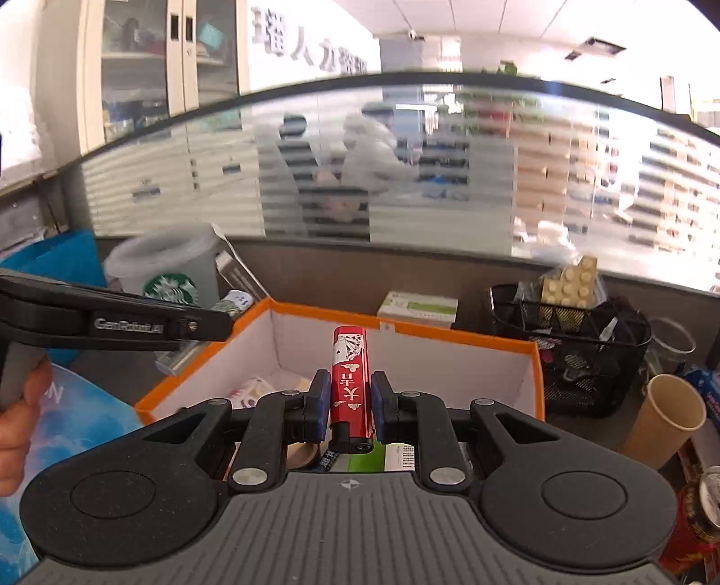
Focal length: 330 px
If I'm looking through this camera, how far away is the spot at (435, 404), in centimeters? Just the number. 9.1
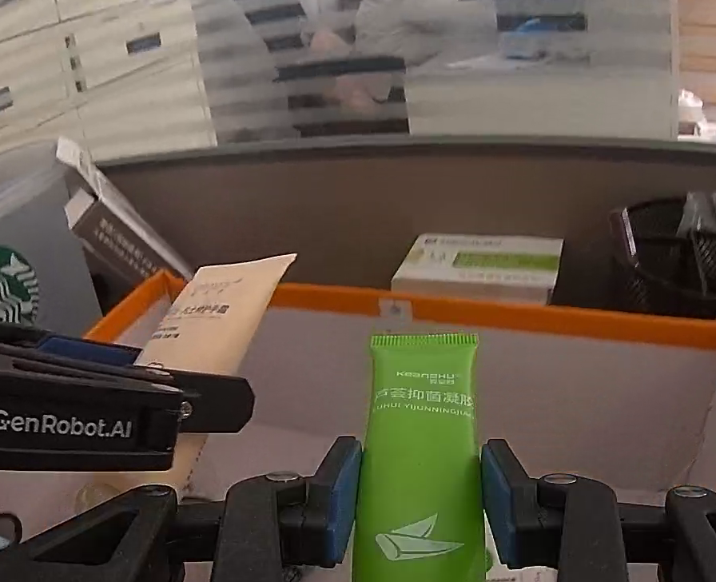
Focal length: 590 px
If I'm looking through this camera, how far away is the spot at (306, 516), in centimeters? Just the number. 9.3
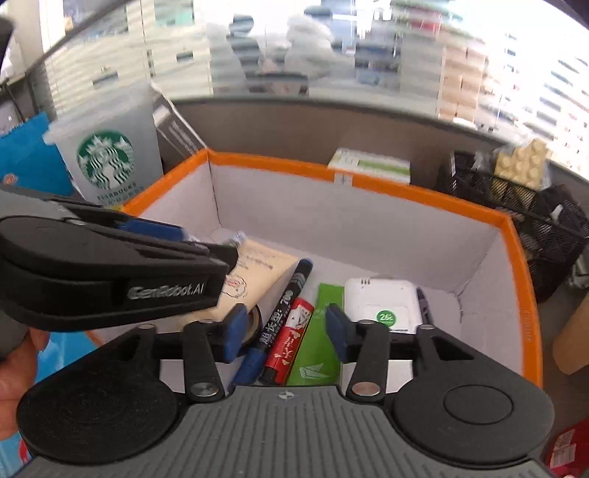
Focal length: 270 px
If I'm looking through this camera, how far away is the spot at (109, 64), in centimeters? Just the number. 35.7
